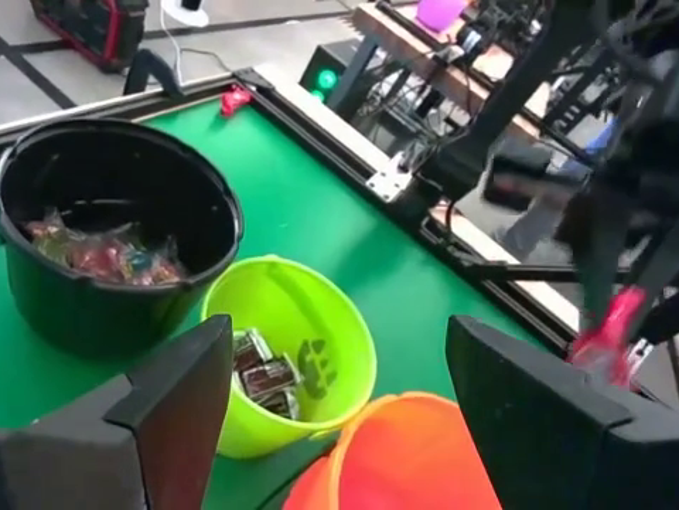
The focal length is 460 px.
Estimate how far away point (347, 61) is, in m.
2.187
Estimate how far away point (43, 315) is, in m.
0.335
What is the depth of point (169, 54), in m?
2.528
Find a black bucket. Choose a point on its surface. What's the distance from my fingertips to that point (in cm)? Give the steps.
Where the fingertips would meet: at (346, 339), depth ≈ 11.0 cm
Black bucket: at (118, 199), depth ≈ 43.8 cm
Ahead = object depth - fingertip depth = 43.8 - 11.0 = 32.8 cm
Right of the fingertips ≈ -18.8 cm
Down from the fingertips ≈ -7.7 cm
Distance = √(ahead² + right² + down²) = √(32.8² + (-18.8)² + (-7.7)²) = 38.6 cm
